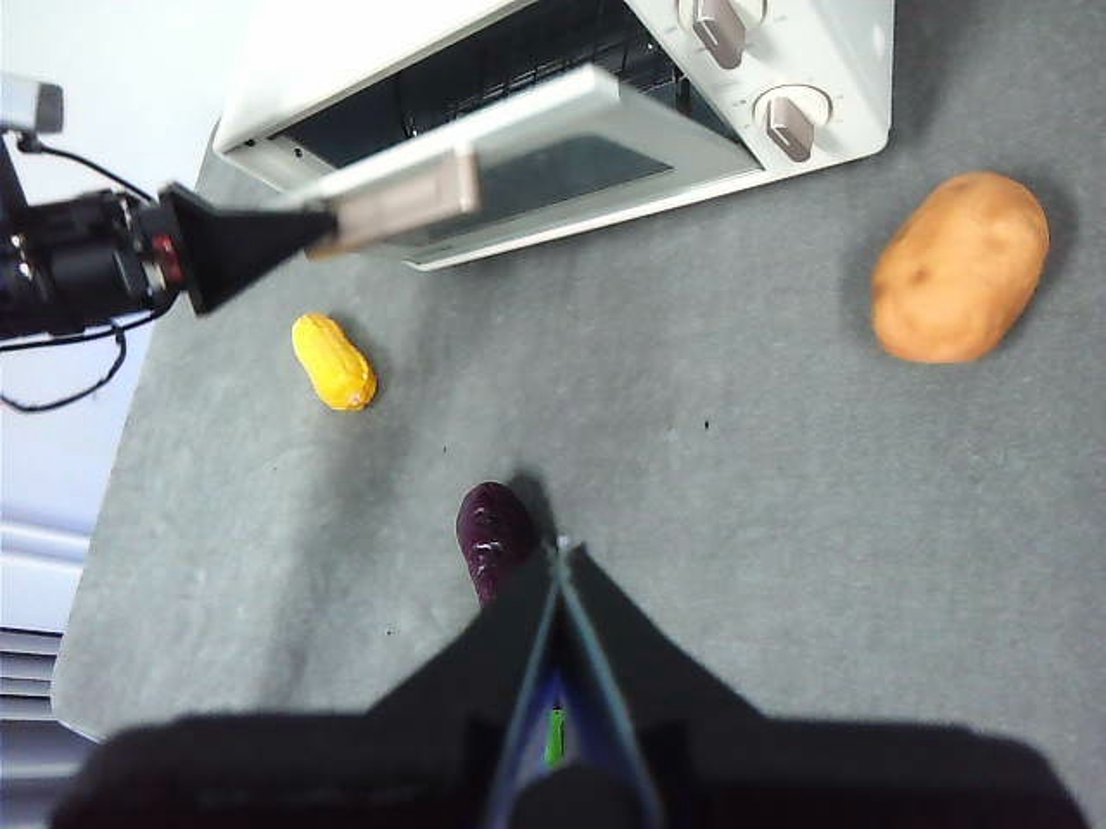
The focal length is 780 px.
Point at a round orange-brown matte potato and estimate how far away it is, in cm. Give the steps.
Location: (959, 265)
Edges: (901, 227), (1020, 316)
Span in the image = √((1020 - 901)² + (316 - 227)²) = 149 px
Physical span ≈ 6.5 cm
Distance = focal length × physical span / span in the image = 780 × 6.5 / 149 = 34.0 cm
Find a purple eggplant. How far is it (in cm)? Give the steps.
Location: (495, 537)
Edges: (461, 552), (536, 526)
Span in the image = √((536 - 461)² + (552 - 526)²) = 79 px
Physical span ≈ 5.0 cm
Distance = focal length × physical span / span in the image = 780 × 5.0 / 79 = 49.4 cm
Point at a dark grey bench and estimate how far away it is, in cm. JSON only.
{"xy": [745, 484], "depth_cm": 42.4}
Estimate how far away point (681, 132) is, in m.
0.390
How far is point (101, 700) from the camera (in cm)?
77.2
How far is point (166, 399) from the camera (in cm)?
87.6
